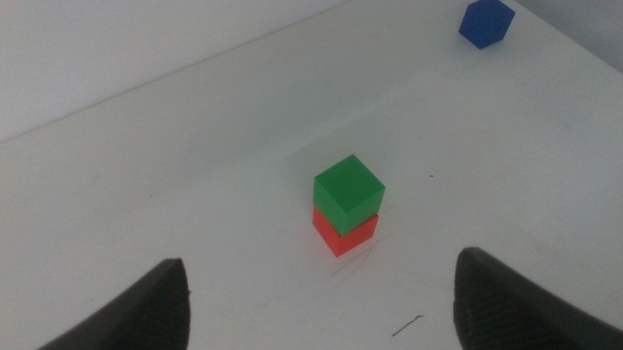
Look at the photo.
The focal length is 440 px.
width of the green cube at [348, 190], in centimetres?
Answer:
6.5 centimetres
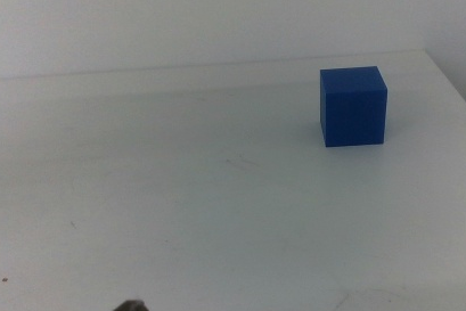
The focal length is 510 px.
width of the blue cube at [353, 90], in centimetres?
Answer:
5.4 centimetres
